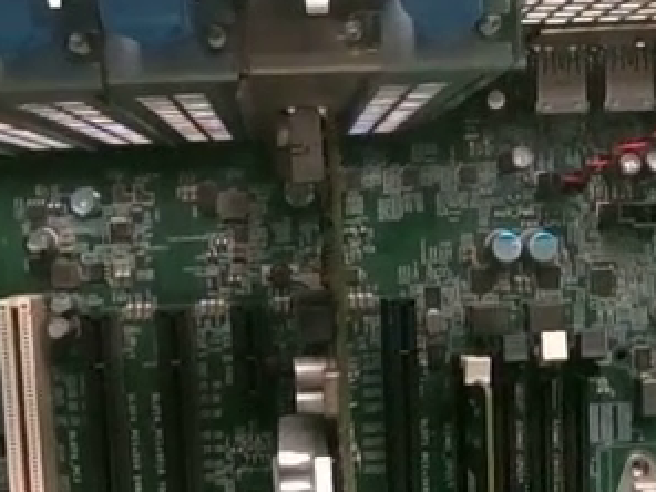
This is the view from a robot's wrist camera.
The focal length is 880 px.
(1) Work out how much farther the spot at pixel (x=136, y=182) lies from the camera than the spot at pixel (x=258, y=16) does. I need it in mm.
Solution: 110 millimetres
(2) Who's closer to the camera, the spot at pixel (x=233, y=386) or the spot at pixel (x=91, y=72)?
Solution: the spot at pixel (x=91, y=72)
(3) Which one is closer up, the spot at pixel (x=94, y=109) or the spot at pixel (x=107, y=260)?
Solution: the spot at pixel (x=94, y=109)
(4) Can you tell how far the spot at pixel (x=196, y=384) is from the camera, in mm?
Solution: 240 millimetres
